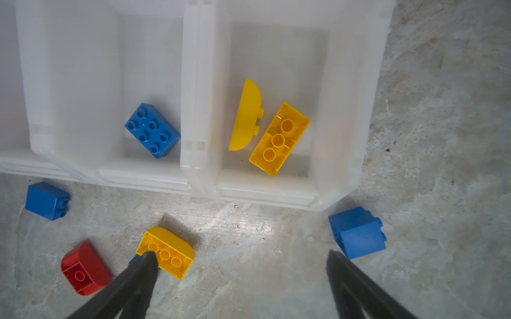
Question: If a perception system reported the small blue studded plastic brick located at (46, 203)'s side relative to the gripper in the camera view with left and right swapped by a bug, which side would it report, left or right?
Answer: Right.

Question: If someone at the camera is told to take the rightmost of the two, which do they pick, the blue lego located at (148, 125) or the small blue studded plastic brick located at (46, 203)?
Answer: The blue lego.

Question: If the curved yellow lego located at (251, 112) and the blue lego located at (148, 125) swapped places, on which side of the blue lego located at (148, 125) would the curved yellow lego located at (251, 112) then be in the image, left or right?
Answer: Left.

